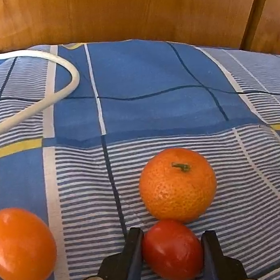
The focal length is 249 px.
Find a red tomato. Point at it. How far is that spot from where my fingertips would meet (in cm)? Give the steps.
Where the fingertips would meet: pixel (170, 236), depth ≈ 13.1 cm
Red tomato: pixel (172, 251), depth ≈ 10.5 cm
Ahead = object depth − fingertip depth = 10.5 − 13.1 = -2.6 cm
Right of the fingertips ≈ 0.1 cm
Down from the fingertips ≈ 0.0 cm
Total distance = √(ahead² + right² + down²) = √((-2.6)² + 0.1² + 0.0²) = 2.6 cm
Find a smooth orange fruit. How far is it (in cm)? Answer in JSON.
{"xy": [19, 246], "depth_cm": 8.4}
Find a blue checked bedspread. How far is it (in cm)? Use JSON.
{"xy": [173, 92], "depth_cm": 20.2}
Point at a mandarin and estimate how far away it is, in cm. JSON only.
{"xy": [178, 184], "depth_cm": 11.1}
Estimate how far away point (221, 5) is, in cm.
27.2
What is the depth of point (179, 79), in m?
0.21
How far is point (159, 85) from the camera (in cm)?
20.6
